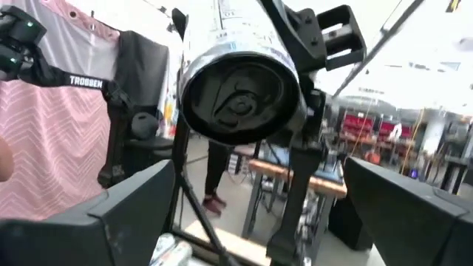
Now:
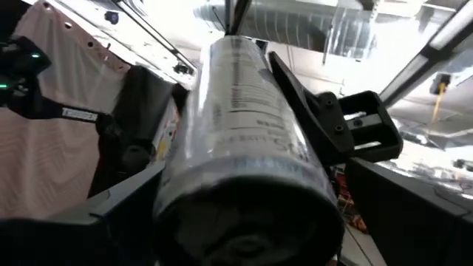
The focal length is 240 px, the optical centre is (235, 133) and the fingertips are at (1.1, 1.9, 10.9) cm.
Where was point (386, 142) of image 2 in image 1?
[353, 49]
